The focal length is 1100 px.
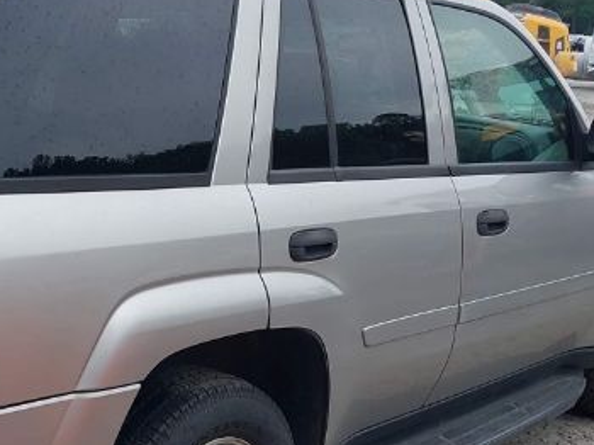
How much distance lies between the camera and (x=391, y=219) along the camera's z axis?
328 centimetres

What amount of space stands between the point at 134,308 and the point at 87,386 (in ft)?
0.69

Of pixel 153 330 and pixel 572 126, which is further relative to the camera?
pixel 572 126

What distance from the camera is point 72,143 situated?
2.45 meters

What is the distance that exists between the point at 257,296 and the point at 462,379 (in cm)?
129

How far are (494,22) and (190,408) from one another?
2170 mm

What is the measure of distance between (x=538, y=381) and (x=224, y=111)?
2168 millimetres

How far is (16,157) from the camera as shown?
233 centimetres

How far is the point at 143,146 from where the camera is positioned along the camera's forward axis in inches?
103

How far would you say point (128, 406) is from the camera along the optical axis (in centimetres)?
246

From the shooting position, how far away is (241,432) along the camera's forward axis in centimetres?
283

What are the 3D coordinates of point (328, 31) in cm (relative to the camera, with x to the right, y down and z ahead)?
(9, -56, 328)

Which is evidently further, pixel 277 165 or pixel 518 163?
pixel 518 163

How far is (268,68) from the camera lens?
9.85ft

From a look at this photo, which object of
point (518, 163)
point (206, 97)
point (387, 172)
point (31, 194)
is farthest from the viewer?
point (518, 163)

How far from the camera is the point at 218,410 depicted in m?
2.71

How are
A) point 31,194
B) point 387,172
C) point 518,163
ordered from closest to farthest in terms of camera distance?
point 31,194 → point 387,172 → point 518,163

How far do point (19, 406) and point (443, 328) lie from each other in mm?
1688

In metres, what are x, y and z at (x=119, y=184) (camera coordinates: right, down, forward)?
(-0.41, -0.09, 2.52)

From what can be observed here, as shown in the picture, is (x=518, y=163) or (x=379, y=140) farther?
(x=518, y=163)

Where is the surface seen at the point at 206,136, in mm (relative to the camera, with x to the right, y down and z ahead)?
(-230, -216, 2778)

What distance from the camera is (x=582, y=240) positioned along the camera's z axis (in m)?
4.36

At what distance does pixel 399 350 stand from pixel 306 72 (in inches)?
35.0
